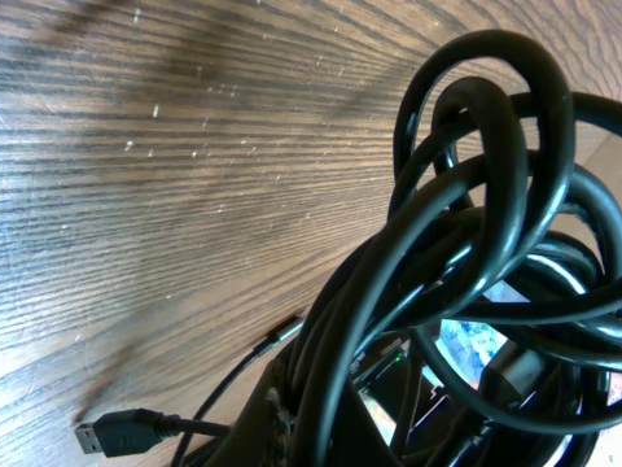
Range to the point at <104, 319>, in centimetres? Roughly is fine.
~14 centimetres
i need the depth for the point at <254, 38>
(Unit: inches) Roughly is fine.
~4 inches
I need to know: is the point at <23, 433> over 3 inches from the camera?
yes
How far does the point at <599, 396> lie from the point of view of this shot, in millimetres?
~108 millimetres
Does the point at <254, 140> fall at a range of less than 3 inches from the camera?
no
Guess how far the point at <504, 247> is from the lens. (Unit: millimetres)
~76 millimetres
